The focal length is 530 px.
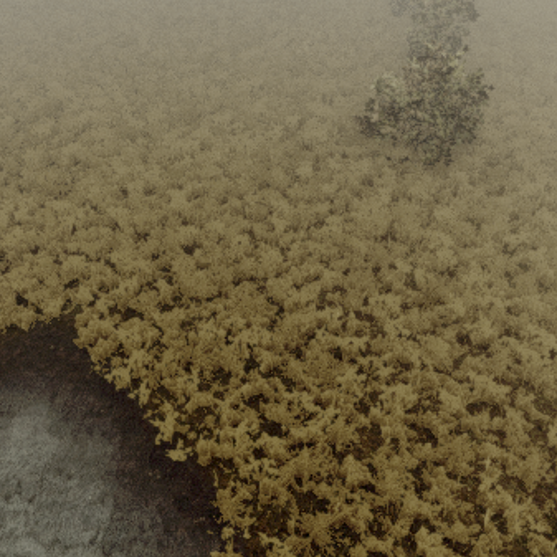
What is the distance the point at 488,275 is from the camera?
38.4 feet

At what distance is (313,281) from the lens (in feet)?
39.3

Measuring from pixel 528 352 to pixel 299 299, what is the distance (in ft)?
13.6

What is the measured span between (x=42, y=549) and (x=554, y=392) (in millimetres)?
8797

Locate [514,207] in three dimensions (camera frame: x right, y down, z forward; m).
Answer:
(5.68, -1.81, 13.99)

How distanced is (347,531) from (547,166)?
11.8 metres

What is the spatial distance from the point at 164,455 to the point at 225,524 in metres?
1.51

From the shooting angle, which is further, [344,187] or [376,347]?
[344,187]

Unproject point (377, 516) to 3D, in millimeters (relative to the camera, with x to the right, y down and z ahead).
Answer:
(1384, 3486, 8394)

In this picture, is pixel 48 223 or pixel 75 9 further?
pixel 75 9

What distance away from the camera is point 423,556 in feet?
26.5

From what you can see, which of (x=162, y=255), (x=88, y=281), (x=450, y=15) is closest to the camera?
(x=88, y=281)

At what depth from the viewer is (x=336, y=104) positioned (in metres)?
17.9

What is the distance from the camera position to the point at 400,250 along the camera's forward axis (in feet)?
41.7

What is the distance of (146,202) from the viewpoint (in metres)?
13.9

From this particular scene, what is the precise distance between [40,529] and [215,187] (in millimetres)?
8946

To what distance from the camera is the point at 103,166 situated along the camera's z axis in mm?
14759

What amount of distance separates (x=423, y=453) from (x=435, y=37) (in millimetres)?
15353

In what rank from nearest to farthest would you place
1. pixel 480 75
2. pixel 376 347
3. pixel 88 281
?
pixel 376 347 → pixel 88 281 → pixel 480 75

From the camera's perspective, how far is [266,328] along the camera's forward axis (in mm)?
11051

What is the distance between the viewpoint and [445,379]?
1010 cm

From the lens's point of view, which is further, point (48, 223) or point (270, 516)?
point (48, 223)

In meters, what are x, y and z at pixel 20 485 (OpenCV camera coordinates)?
(-4.28, 3.40, 8.41)
